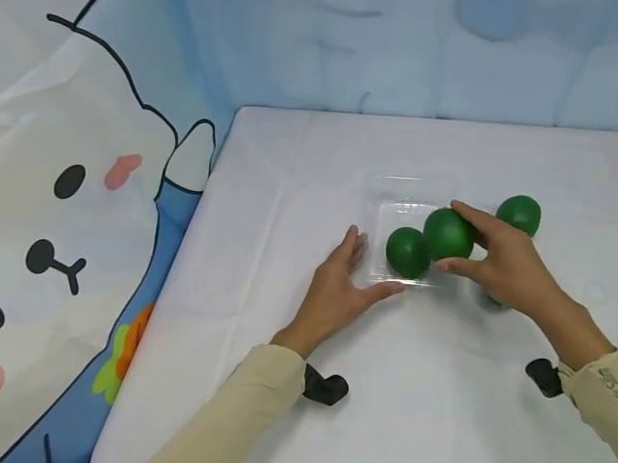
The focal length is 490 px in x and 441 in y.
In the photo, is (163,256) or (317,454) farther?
(163,256)

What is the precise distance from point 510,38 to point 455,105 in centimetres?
16.4

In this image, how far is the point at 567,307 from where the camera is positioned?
0.413m

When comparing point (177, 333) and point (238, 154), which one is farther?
point (238, 154)

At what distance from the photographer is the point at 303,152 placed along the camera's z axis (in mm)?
753

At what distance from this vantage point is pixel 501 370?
553 millimetres

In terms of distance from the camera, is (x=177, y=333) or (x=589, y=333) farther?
(x=177, y=333)

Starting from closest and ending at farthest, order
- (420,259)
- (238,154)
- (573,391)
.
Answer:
1. (573,391)
2. (420,259)
3. (238,154)

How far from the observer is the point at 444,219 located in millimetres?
523

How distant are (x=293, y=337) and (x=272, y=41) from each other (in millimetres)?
432

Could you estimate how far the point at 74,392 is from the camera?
0.535 meters

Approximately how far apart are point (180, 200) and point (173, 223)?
0.036 metres

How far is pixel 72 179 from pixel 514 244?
0.428 meters

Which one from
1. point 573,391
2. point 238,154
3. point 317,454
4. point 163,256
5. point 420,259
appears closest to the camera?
point 573,391

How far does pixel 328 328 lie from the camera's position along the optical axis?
541 millimetres

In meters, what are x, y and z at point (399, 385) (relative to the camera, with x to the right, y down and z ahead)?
(0.104, 0.194, 0.563)

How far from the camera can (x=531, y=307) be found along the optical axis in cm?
42.6

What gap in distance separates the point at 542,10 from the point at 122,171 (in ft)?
1.724

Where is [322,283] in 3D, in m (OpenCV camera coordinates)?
(0.017, 0.064, 0.557)

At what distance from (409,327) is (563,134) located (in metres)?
0.420

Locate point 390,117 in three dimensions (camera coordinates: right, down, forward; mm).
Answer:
(134, -208, 787)

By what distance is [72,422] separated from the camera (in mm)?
541

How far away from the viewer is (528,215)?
0.606m
